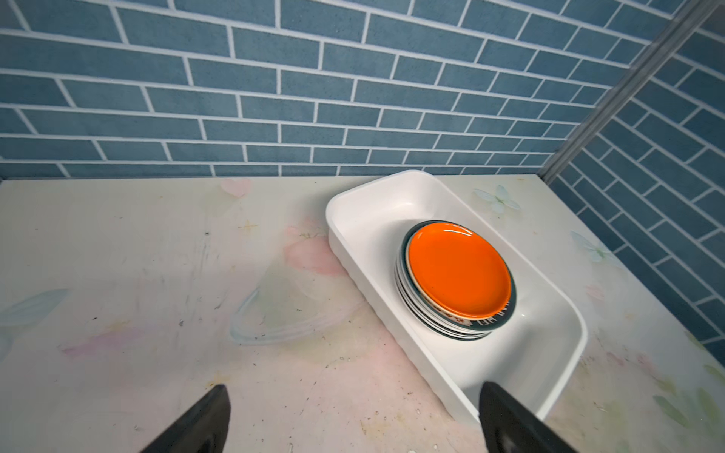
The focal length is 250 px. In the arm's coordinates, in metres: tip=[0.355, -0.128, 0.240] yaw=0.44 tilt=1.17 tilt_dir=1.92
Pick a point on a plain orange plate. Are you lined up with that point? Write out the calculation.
Plain orange plate: at (457, 265)
Going straight down, the gripper lands at: (303, 447)
Gap right in the image ≈ 0.196 m
Gap up in the image ≈ 0.196 m
Image right, in the arm's axes = (cos(yaw), sin(yaw)) = (cos(0.44), sin(0.44)) = (0.905, 0.426)
Image up, in the arm's axes = (-sin(yaw), cos(yaw)) = (-0.426, 0.905)
Move = gap right × image right + gap up × image up = 0.196 × (0.905, 0.426) + 0.196 × (-0.426, 0.905) = (0.094, 0.261) m
Target = tip + move = (0.355, -0.128) + (0.094, 0.261) = (0.449, 0.133) m
Distance to move = √(0.094² + 0.261²) = 0.277 m
Lined up (within 0.02 m)? 0.277 ≥ 0.02, so no
